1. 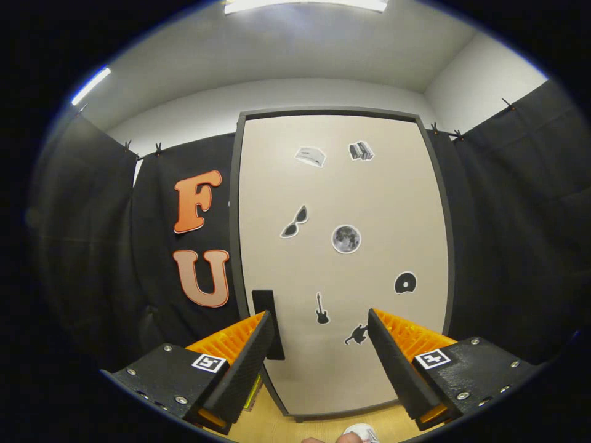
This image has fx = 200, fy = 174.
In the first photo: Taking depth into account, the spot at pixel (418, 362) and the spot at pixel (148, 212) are 1.171 metres apart.
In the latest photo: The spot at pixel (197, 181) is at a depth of 0.860 metres.
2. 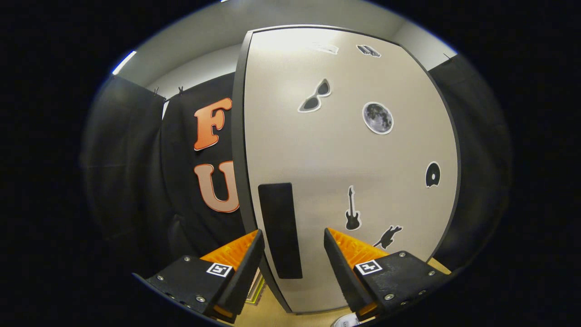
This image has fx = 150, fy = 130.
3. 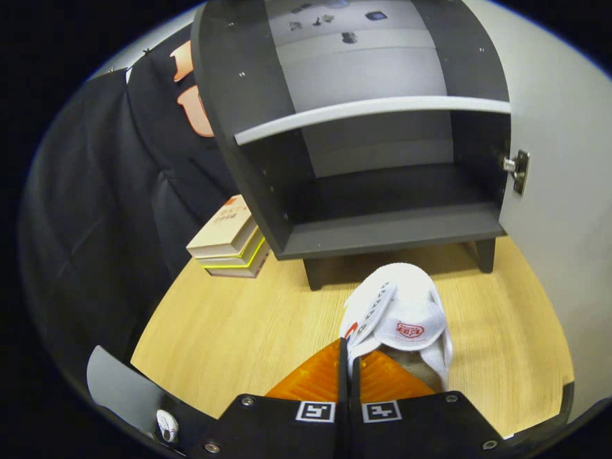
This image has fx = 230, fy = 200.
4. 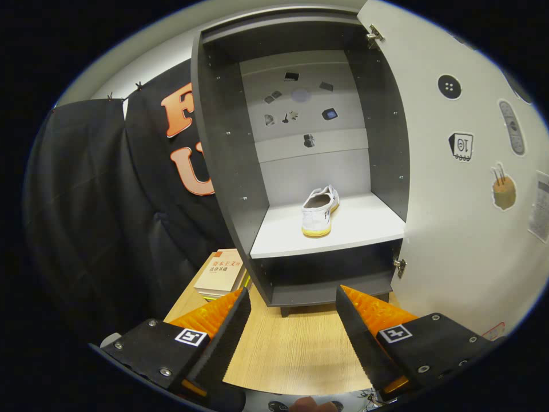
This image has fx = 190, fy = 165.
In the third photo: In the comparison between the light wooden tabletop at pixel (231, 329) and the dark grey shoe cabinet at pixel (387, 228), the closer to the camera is the dark grey shoe cabinet.
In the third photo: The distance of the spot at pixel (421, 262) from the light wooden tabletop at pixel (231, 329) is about 0.386 metres.
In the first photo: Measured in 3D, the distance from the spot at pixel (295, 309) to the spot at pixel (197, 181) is 0.838 metres.
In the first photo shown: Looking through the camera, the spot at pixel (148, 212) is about 0.858 metres away.
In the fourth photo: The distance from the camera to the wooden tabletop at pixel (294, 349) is 0.360 metres.
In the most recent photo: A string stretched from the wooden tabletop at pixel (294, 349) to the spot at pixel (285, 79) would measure 0.894 metres.
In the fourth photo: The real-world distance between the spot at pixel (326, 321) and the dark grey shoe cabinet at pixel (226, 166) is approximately 0.535 metres.
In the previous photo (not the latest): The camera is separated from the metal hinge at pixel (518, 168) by 0.164 metres.
